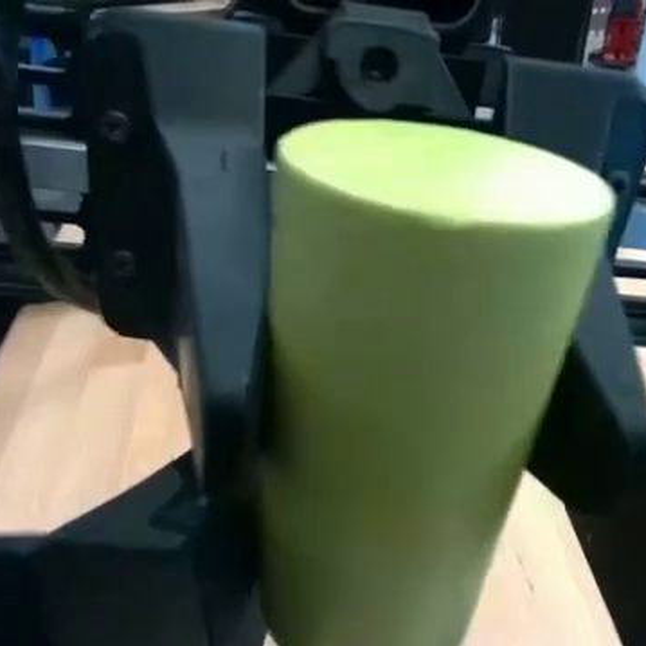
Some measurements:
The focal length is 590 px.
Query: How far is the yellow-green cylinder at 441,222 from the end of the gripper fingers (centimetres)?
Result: 6.5 cm
